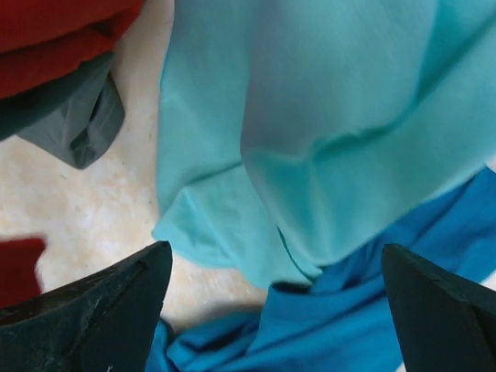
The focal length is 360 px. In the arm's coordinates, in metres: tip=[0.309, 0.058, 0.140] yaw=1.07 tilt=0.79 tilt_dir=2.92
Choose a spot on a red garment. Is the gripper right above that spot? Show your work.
Red garment: pixel (53, 26)
Going straight down, the gripper lands at: (299, 232)
Error right in the image ≈ -0.110 m
Error up in the image ≈ 0.099 m
Image right, in the arm's axes = (cos(yaw), sin(yaw)) = (cos(1.07), sin(1.07)) = (0.480, 0.877)
Image up, in the arm's axes = (-sin(yaw), cos(yaw)) = (-0.877, 0.480)
Move = error right * image right + error up * image up = -0.110 * (0.480, 0.877) + 0.099 * (-0.877, 0.480) = (-0.140, -0.049) m
Goal = tip + move = (0.309, 0.058) + (-0.140, -0.049) = (0.169, 0.009) m
Distance to move = sqrt((-0.140)^2 + (-0.049)^2) = 0.148 m
Lined up (within 0.02 m)? 0.148 >= 0.02, so no
